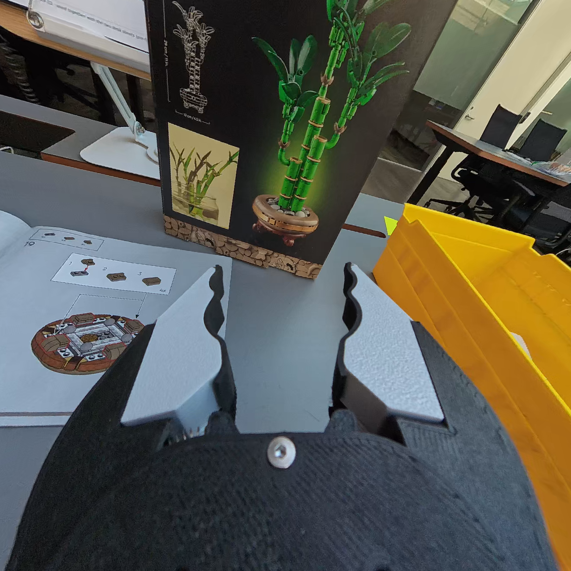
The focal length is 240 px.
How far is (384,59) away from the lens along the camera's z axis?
0.161 meters

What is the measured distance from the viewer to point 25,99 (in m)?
1.789

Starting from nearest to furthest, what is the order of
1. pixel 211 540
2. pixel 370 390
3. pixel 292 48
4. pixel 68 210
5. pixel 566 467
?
pixel 211 540, pixel 370 390, pixel 566 467, pixel 292 48, pixel 68 210

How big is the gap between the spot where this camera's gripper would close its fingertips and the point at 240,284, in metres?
0.122

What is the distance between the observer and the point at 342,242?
1.260 ft

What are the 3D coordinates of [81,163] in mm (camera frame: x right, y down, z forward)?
(-287, -171, 336)

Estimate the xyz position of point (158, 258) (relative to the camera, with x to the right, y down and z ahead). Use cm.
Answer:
(-13.6, -2.8, 25.6)

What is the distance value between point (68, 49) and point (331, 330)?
16.05 inches

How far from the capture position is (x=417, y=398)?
0.211 ft

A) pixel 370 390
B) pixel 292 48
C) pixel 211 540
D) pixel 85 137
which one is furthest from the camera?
pixel 85 137

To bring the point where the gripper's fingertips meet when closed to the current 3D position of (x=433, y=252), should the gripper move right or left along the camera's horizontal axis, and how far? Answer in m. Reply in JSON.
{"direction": "right", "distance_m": 0.148}

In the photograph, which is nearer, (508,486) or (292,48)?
(508,486)

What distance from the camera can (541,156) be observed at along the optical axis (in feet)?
8.747

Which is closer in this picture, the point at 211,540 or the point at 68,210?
the point at 211,540

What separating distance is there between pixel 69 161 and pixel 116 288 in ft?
0.838

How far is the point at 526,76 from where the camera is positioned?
132.39 inches

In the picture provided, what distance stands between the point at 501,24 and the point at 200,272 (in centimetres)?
509.8

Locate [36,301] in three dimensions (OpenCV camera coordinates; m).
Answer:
(-0.198, 0.013, 0.190)

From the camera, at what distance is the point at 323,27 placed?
0.155 meters

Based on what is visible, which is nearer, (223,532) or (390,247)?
(223,532)

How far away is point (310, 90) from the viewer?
17.7 cm

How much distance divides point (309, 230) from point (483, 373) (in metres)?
0.190

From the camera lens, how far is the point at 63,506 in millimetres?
46

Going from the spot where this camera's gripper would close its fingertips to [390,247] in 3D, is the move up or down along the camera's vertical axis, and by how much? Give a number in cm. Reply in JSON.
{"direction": "up", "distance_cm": 3.6}

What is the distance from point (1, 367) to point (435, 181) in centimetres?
509.3

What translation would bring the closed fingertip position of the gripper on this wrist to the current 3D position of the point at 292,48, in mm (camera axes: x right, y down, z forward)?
(6, -148, 10)

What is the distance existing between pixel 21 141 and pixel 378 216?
0.581 m
